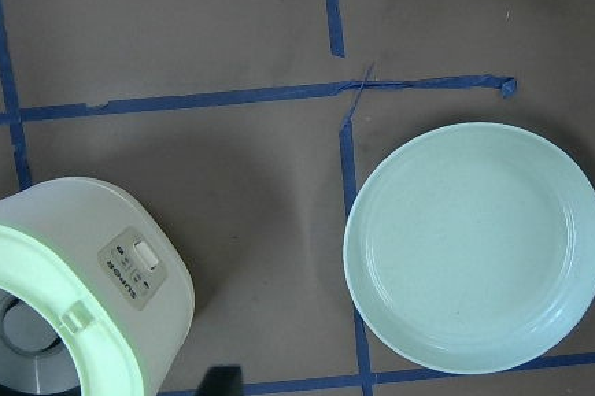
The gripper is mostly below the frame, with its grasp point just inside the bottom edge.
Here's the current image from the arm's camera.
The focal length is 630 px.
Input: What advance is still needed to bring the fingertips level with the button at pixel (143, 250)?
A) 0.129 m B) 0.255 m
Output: B) 0.255 m
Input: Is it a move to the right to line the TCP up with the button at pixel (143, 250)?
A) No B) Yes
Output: A) No
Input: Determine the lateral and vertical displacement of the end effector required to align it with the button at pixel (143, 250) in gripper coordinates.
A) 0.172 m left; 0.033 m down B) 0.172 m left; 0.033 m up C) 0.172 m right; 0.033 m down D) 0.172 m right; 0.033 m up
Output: A) 0.172 m left; 0.033 m down
